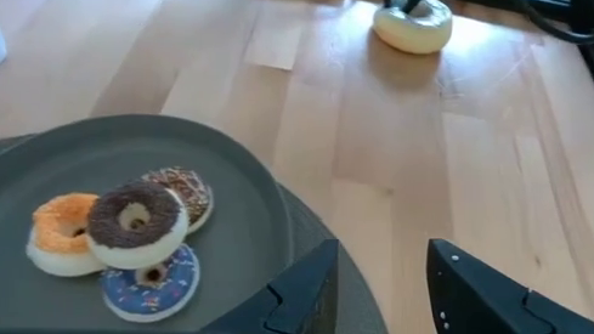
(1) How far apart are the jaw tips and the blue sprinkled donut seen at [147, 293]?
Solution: 15.1 cm.
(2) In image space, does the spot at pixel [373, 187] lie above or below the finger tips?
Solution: Above.
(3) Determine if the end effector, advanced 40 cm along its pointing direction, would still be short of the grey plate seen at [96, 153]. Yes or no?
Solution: No.
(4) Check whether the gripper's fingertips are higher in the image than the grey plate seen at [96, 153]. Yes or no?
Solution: No.
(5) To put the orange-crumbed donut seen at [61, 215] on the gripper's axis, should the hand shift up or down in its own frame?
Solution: Down.
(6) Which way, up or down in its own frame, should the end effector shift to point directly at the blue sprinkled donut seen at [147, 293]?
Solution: Down.
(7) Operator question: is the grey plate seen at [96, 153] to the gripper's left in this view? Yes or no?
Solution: Yes.
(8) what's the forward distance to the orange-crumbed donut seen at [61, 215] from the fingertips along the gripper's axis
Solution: 10.3 cm.
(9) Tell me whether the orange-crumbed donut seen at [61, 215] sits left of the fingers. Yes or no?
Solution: Yes.
